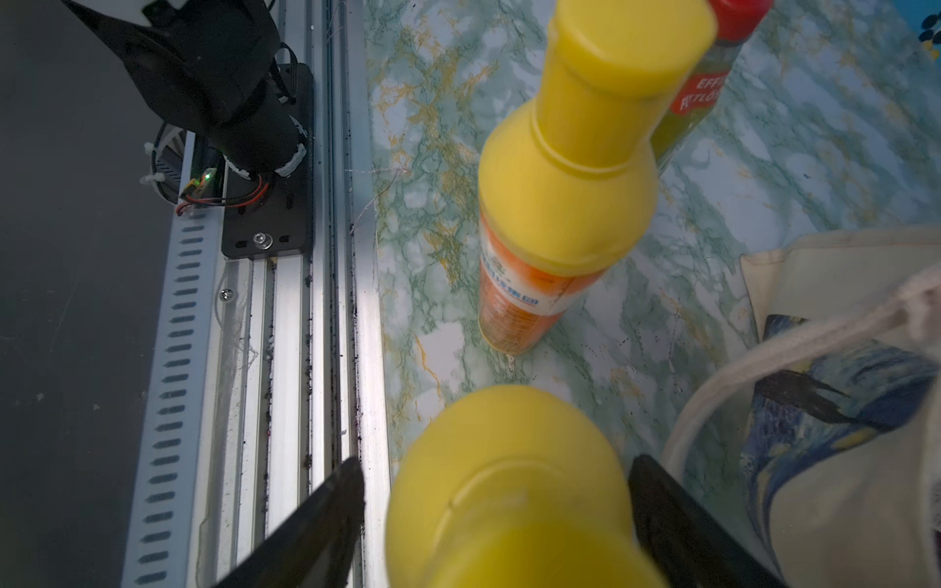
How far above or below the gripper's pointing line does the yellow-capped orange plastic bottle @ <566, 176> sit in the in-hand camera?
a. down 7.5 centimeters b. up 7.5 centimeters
b. up 7.5 centimeters
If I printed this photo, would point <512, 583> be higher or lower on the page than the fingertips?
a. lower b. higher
a. lower
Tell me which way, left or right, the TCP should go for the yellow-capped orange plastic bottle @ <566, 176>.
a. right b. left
a. right
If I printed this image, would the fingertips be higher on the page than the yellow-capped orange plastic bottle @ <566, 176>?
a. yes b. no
b. no
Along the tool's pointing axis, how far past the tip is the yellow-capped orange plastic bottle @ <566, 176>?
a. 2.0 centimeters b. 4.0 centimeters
a. 2.0 centimeters
